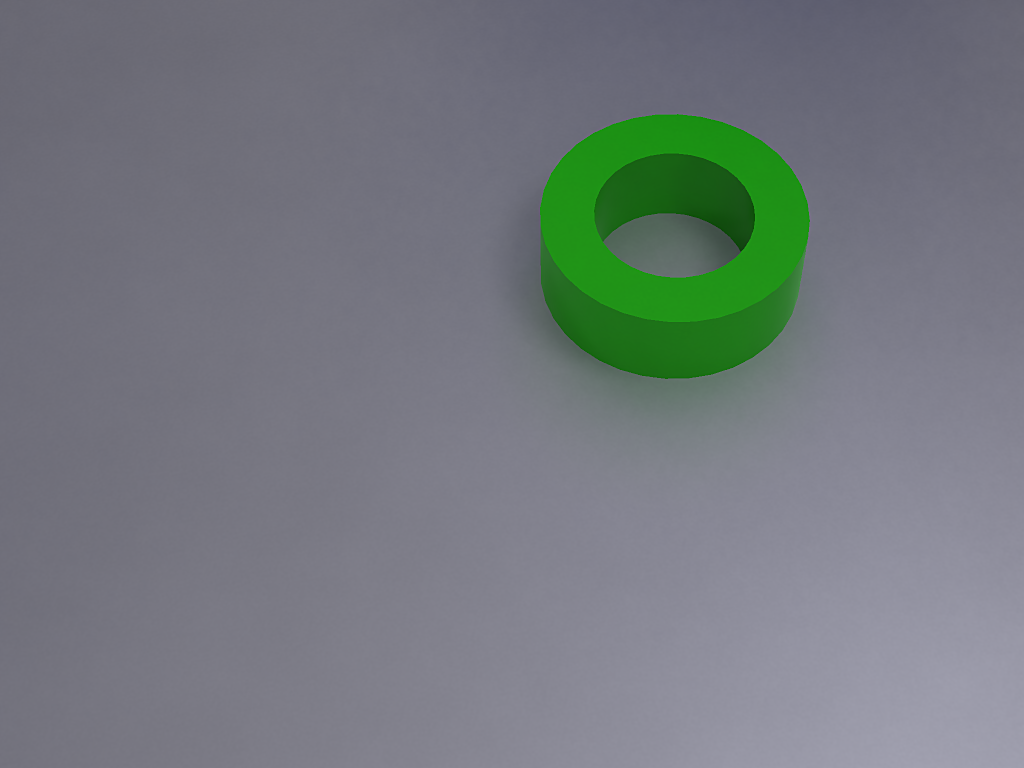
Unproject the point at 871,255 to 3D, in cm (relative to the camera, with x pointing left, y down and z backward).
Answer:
(-7.5, -2.7, -39.7)

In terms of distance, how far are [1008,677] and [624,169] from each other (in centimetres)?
12.6

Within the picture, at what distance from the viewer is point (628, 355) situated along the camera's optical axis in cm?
37.7

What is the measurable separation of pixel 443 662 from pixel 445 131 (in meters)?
0.129

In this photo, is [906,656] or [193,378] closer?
[906,656]

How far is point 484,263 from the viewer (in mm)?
398

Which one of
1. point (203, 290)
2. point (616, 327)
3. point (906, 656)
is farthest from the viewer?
point (203, 290)

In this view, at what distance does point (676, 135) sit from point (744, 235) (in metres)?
0.025

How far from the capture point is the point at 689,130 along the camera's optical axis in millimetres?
392

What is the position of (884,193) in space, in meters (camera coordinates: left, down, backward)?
(-0.079, -0.041, -0.406)

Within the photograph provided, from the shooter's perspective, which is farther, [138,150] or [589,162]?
[138,150]

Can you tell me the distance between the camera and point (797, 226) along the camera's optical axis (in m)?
0.377

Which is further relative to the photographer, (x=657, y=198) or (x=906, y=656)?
(x=657, y=198)

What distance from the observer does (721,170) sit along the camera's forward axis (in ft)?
1.271

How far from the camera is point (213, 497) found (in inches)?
14.43

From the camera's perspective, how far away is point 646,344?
37.2 centimetres

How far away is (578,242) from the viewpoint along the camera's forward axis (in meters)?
0.376

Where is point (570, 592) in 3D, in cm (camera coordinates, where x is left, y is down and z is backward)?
(-1.1, 3.9, -35.3)

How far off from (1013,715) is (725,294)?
95 millimetres

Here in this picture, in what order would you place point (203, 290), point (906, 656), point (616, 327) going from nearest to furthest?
point (906, 656), point (616, 327), point (203, 290)

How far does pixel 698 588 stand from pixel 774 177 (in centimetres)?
8.7

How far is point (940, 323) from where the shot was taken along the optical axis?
1.269ft
